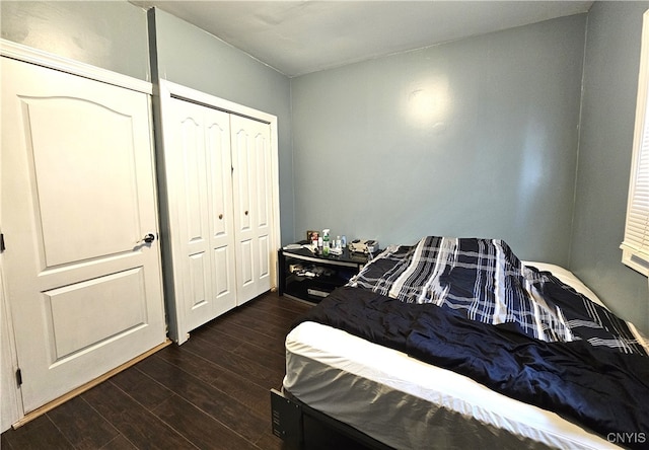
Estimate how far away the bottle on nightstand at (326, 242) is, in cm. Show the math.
Endpoints: (326, 228), (326, 255)
Real size: about 30.7 cm
Apparent size = 255 - 228 = 27 px
Focal length: about 270 px
Depth = focal length * real size / apparent size = 270 * 30.7 / 27 = 307.0 cm
